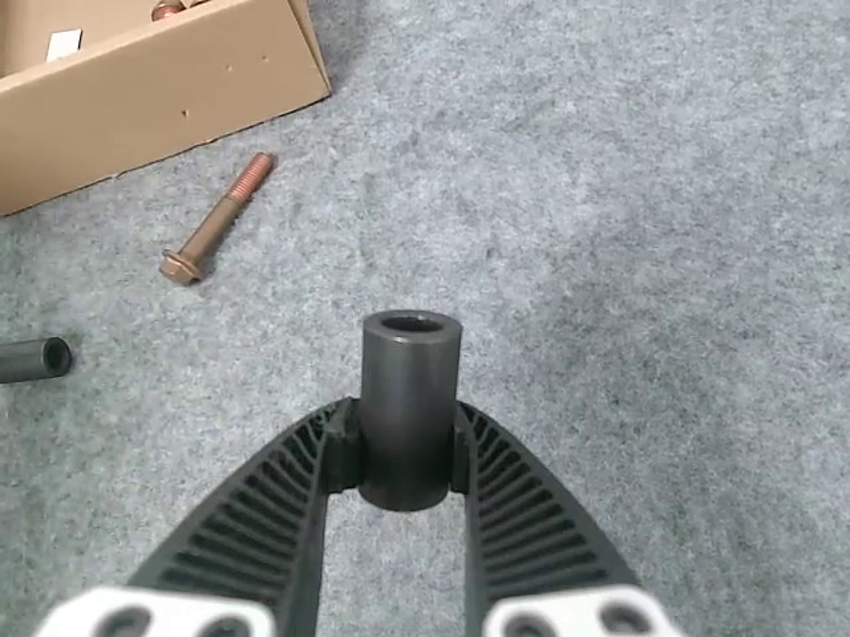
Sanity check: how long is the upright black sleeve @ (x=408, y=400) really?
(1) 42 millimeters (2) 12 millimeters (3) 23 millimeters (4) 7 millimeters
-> 1
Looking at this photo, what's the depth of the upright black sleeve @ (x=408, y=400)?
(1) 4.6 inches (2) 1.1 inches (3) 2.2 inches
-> 1
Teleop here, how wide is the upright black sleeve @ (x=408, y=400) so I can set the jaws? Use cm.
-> 2.0 centimeters
